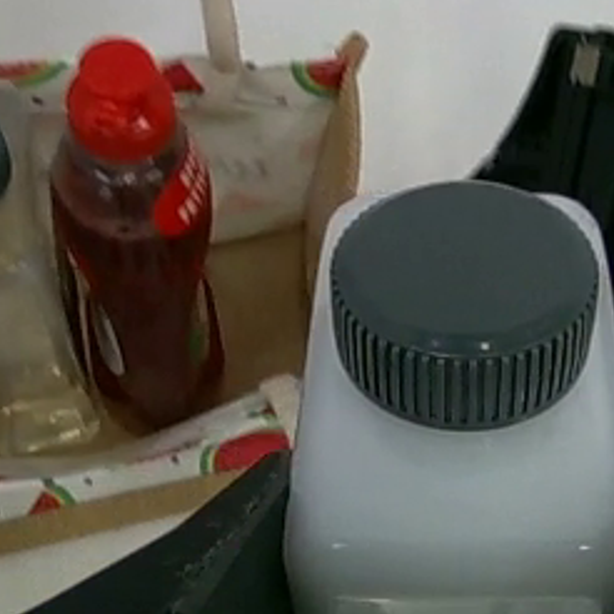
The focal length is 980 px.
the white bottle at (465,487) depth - 12 centimeters
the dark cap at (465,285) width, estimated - 3 centimeters
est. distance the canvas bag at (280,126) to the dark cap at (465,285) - 29 centimeters
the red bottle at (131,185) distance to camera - 29 centimeters
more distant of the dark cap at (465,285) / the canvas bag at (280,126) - the canvas bag
